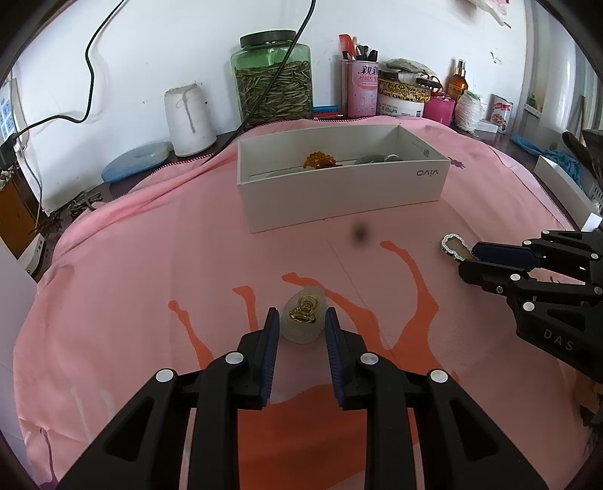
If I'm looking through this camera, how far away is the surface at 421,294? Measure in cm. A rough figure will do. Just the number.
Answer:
14
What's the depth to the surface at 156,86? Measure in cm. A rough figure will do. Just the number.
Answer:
25
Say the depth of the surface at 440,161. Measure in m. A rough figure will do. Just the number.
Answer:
0.16
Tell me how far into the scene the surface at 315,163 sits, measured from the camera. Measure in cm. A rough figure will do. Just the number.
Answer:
22
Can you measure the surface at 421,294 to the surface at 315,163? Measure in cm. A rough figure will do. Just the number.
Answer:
16
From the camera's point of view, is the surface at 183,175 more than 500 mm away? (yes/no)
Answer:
no
